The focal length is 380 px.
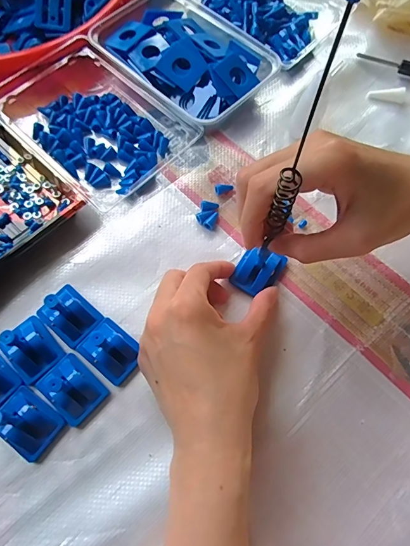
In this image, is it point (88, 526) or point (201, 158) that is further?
point (201, 158)

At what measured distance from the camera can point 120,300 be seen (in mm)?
315

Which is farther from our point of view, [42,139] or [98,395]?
[42,139]

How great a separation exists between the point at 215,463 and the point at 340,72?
0.388 meters

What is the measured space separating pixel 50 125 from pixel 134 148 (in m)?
0.086

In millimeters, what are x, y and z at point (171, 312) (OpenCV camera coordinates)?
(-21, 25, 243)

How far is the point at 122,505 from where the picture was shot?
256mm

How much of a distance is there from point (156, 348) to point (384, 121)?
0.318 metres

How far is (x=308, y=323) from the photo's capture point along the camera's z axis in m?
0.302

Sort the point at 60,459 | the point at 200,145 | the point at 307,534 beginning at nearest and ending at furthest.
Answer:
1. the point at 307,534
2. the point at 60,459
3. the point at 200,145

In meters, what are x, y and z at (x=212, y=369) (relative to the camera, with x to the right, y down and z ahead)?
(0.005, 0.060, 0.234)

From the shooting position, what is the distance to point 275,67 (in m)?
0.358

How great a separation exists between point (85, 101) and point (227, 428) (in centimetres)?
33.2

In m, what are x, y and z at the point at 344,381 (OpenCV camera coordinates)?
(0.104, 0.081, 0.280)

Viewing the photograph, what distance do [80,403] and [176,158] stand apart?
23.0 cm

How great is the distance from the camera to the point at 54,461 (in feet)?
0.895

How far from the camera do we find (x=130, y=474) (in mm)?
265

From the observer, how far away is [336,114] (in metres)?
0.378

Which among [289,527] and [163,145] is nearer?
[289,527]

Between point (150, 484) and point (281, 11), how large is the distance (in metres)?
0.484

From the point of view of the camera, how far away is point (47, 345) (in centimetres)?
29.4

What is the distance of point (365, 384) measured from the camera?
0.281m

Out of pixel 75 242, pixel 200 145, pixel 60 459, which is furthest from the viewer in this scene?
pixel 200 145
